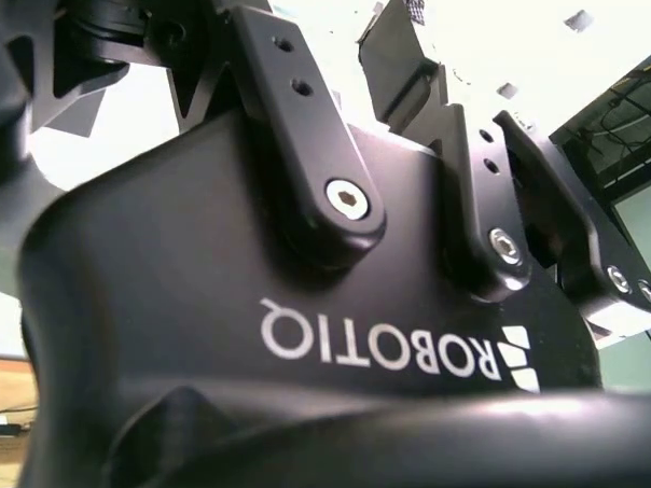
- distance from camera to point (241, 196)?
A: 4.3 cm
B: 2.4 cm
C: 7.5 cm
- C
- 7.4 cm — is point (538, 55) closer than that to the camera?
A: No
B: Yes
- A
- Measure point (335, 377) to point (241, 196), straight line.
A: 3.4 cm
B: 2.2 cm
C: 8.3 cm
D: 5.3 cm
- A
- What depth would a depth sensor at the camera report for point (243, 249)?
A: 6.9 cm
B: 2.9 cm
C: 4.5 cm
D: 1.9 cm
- A
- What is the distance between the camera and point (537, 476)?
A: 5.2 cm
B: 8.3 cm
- A
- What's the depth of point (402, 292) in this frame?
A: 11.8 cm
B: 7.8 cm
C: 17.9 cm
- B
